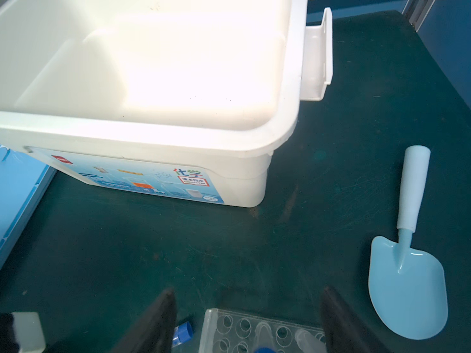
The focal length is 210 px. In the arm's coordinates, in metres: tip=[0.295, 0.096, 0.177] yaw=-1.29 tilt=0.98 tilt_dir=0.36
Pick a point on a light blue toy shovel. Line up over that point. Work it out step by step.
Light blue toy shovel: pixel (406, 265)
Spot straight below the gripper: (258, 301)
Gap right in the image ~ 0.165 m
Gap up in the image ~ 0.031 m
Image right, in the arm's axes = (cos(yaw), sin(yaw)) = (cos(-1.29), sin(-1.29)) = (0.277, -0.961)
Image up, in the arm's axes = (-sin(yaw), cos(yaw)) = (0.961, 0.277)
Move = gap right * image right + gap up * image up = 0.165 * (0.277, -0.961) + 0.031 * (0.961, 0.277) = (0.075, -0.150) m
New position = tip + move = (0.295, 0.096) + (0.075, -0.150) = (0.370, -0.054) m
Length of the move = sqrt(0.075**2 + (-0.150)**2) = 0.168 m
Lined up before the move (within 0.02 m)? 0.168 >= 0.02, so no
